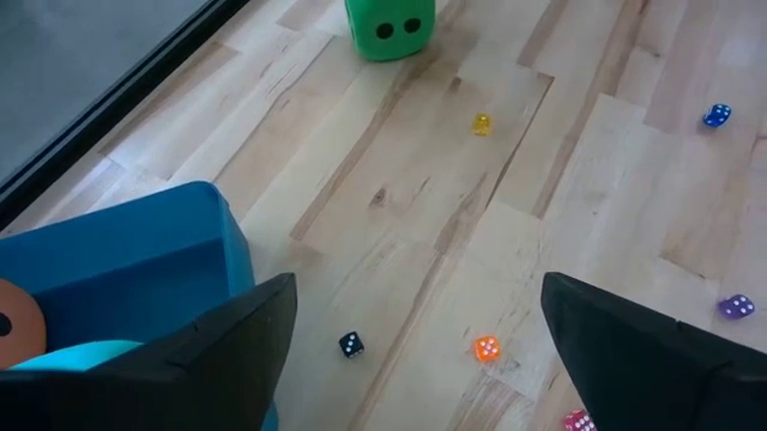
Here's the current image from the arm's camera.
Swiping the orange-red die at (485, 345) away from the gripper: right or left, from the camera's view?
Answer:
Right.
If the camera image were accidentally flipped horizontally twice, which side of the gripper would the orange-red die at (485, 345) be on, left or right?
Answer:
Right.
